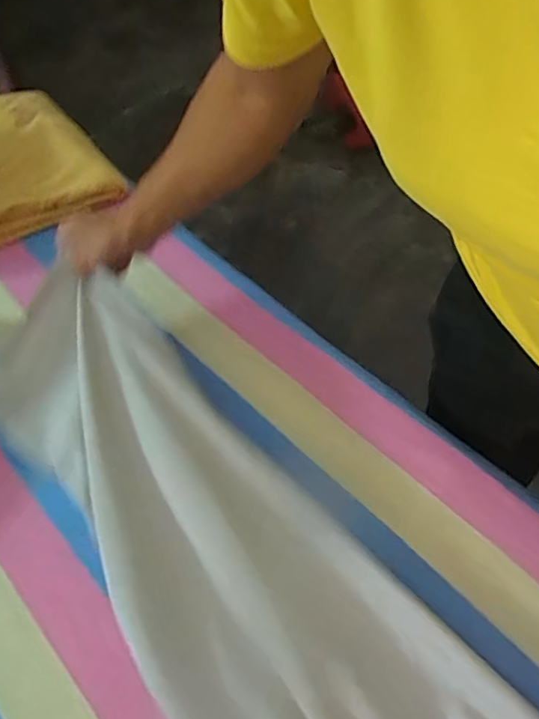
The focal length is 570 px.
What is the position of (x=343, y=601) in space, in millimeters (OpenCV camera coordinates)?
(61, 200, 492)

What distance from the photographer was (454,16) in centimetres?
19.6

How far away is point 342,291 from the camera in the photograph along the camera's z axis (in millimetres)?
1411

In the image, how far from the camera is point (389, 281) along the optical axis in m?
1.414

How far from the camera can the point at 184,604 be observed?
18.27 inches

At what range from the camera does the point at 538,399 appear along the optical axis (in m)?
0.622

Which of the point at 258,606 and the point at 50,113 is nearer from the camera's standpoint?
the point at 258,606

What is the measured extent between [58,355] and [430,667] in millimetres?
438

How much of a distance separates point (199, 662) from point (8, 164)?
0.679 meters

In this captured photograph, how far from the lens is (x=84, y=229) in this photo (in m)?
0.575

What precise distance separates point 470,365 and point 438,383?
41 mm

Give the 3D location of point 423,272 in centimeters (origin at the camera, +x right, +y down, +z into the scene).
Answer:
(38.5, -21.9, 140.9)

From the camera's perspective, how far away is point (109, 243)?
1.753 feet

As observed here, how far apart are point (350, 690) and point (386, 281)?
108.2 centimetres

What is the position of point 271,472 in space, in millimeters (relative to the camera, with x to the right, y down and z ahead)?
(2, 104, 536)

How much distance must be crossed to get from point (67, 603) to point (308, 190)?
1167 mm

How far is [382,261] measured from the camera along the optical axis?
142.7 centimetres

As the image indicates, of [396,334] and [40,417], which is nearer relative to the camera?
[40,417]

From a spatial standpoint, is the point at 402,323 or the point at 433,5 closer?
the point at 433,5

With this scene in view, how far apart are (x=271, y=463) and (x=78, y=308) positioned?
9.75 inches

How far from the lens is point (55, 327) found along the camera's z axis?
22.86 inches

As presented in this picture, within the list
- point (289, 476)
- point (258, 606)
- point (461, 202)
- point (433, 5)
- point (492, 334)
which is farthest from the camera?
point (492, 334)

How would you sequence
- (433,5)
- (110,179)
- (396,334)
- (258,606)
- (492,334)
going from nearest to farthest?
(433,5), (258,606), (492,334), (110,179), (396,334)
